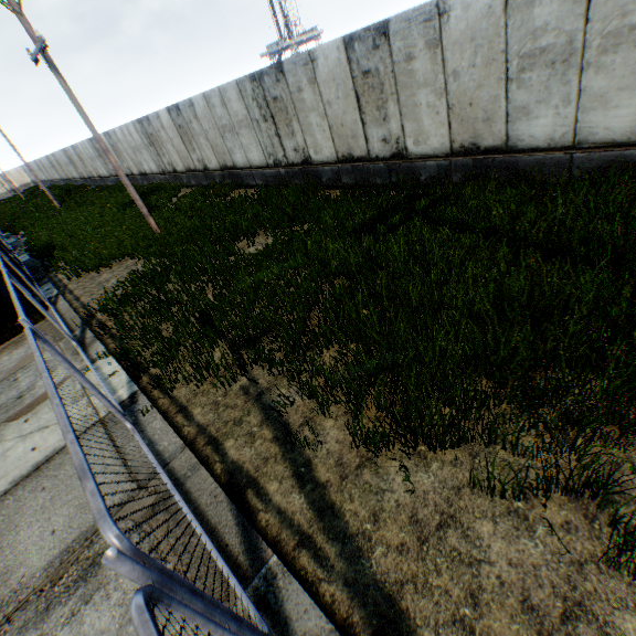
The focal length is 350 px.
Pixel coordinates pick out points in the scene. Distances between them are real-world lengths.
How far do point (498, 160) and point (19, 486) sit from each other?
1040 centimetres

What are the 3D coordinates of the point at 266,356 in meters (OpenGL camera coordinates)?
(-0.86, -0.62, -5.88)

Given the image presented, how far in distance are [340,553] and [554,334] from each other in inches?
130

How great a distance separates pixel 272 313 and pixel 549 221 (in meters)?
4.83

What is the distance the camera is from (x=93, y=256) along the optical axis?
1302 cm

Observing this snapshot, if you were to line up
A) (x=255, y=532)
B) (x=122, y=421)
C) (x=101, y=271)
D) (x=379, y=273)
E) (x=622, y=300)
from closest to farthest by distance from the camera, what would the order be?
(x=255, y=532) < (x=622, y=300) < (x=122, y=421) < (x=379, y=273) < (x=101, y=271)

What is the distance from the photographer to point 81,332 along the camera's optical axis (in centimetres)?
864

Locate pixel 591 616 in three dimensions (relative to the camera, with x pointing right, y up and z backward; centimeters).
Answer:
(198, -216, -262)

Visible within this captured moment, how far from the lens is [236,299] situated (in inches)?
290

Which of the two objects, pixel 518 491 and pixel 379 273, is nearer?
pixel 518 491

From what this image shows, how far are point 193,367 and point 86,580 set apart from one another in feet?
9.53

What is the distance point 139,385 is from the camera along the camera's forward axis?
21.4 feet

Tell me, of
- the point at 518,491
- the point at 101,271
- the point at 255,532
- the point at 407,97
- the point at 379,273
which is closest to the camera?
the point at 518,491

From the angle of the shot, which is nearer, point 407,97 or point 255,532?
point 255,532

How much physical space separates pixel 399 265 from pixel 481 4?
4.90 meters

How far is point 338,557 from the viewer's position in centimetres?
341

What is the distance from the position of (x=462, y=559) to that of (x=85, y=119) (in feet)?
46.7

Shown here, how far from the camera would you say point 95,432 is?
5608mm

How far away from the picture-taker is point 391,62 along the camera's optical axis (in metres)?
7.83

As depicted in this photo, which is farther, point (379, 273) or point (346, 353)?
point (379, 273)

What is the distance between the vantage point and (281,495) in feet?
13.3

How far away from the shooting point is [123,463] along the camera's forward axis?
16.2 ft

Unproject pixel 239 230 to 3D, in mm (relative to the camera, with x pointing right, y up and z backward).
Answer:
(-2366, 2636, -10478)
